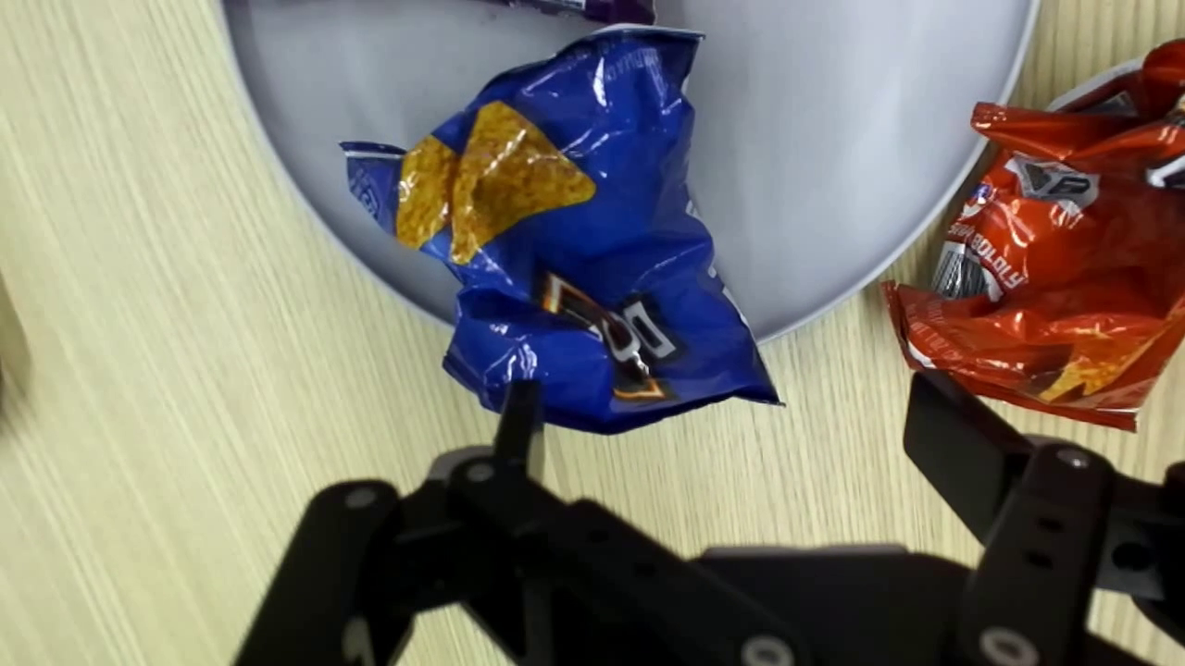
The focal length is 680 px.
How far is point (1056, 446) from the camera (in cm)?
11.2
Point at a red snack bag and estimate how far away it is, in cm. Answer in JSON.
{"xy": [1047, 315], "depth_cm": 19.9}
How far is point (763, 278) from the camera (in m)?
0.257
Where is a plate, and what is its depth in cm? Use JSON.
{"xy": [837, 86], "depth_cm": 23.6}
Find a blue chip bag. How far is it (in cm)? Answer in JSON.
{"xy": [537, 195], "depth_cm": 19.3}
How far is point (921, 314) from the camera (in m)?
0.224
